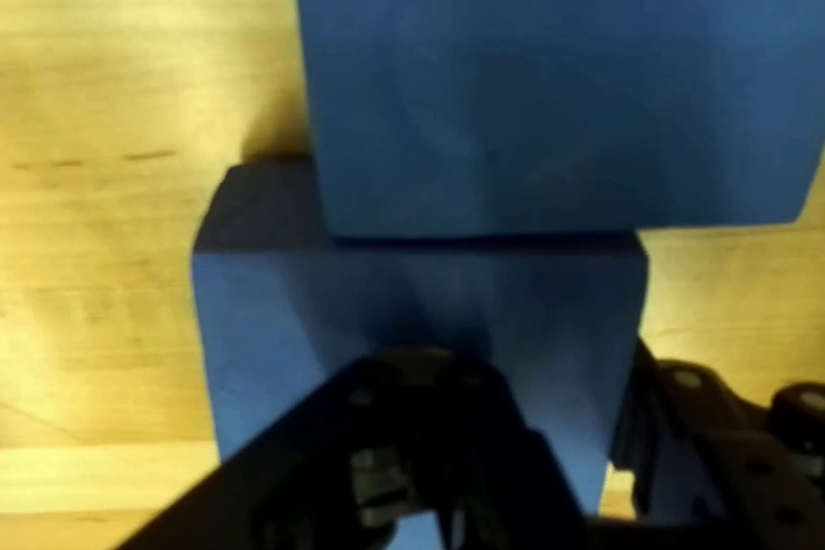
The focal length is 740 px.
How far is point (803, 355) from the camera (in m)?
0.174
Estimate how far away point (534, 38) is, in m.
0.100
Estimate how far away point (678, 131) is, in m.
0.106
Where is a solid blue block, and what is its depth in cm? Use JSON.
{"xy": [307, 301], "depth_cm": 12.5}
